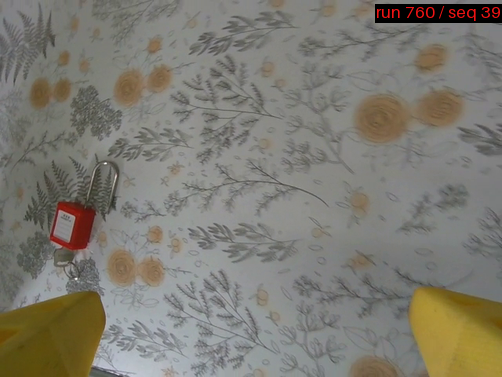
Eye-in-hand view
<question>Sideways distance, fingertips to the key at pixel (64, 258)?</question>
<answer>Left by 21.1 cm</answer>
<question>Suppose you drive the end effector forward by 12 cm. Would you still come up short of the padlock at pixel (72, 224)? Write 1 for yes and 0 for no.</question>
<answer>1</answer>
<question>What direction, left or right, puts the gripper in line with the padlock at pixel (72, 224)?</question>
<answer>Left</answer>
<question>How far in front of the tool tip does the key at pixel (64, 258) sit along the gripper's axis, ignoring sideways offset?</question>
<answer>Roughly 20.7 cm</answer>
